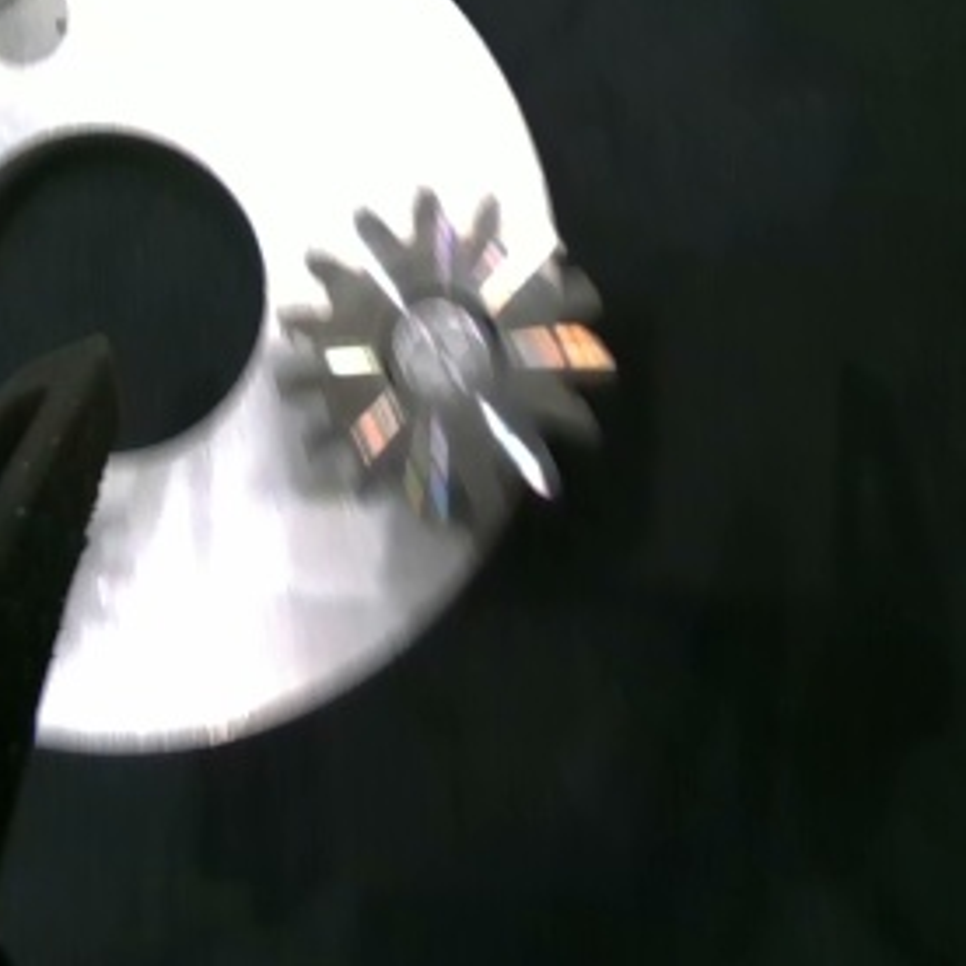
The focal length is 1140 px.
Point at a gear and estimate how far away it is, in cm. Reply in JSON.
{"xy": [449, 362], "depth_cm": 14.4}
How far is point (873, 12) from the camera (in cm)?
17.0
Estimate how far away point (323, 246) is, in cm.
16.9
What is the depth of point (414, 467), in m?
0.17
